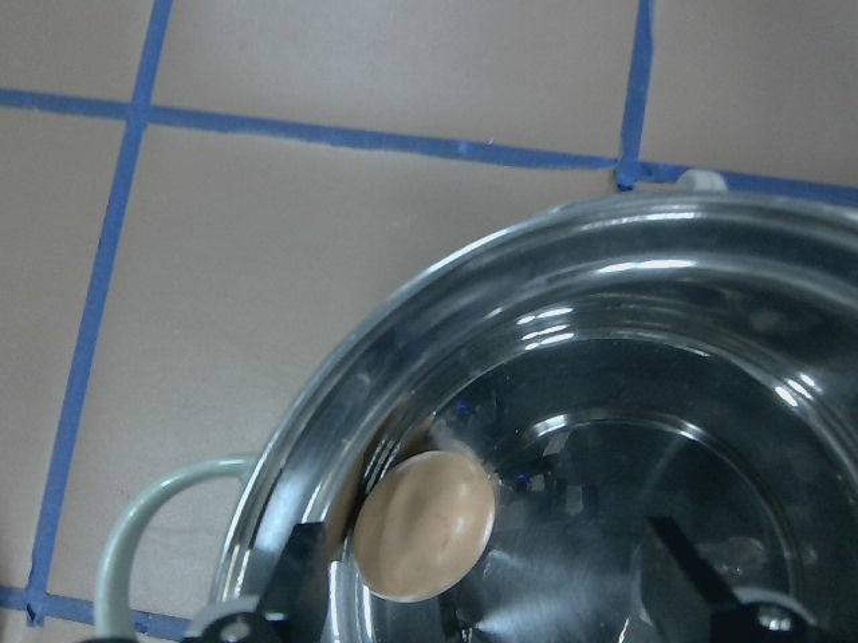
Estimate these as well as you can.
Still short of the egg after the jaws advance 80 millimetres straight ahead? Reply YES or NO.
NO.
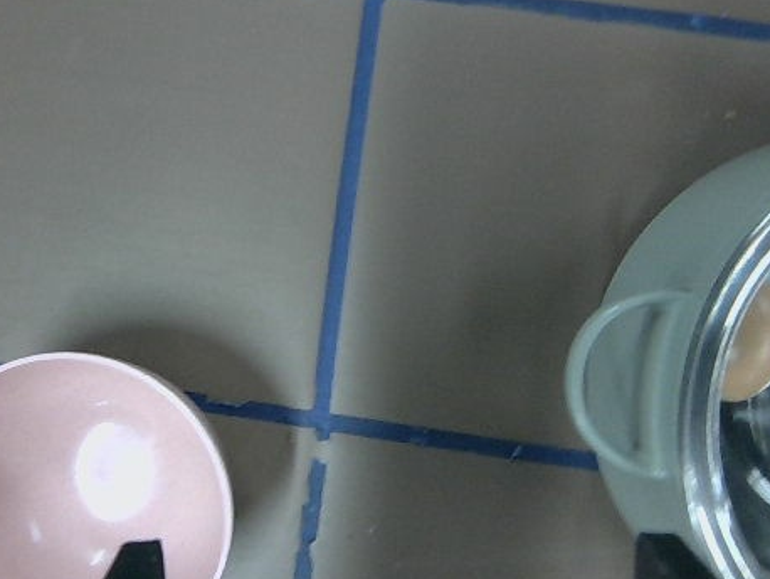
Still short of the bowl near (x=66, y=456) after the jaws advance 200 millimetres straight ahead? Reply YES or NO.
YES.
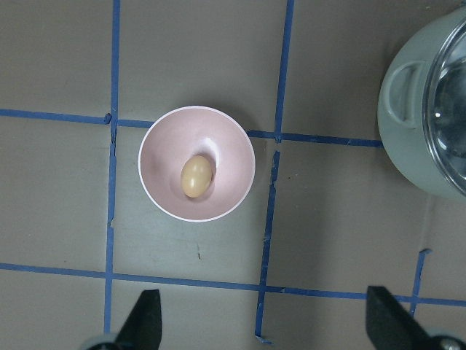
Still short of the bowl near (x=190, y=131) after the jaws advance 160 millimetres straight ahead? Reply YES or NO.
YES.
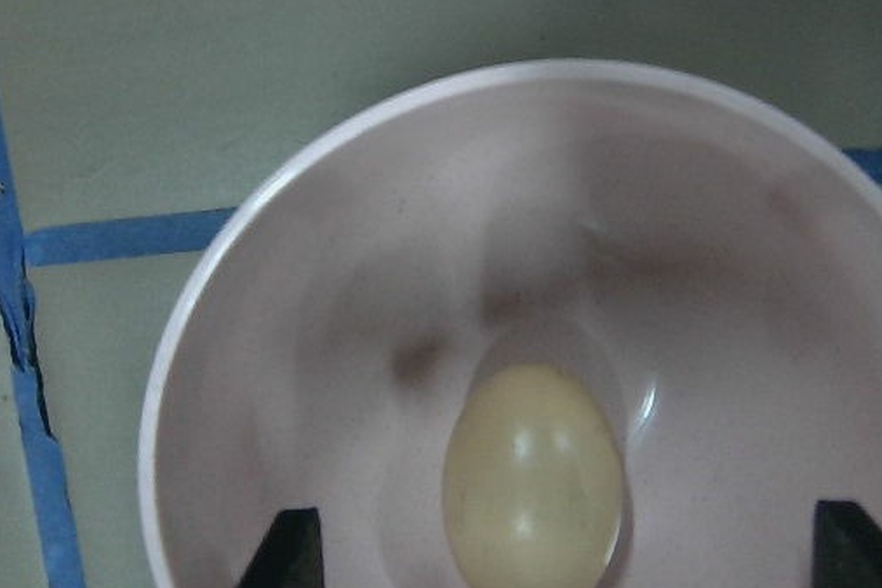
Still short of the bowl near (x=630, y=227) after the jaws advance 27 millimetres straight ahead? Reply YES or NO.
YES.
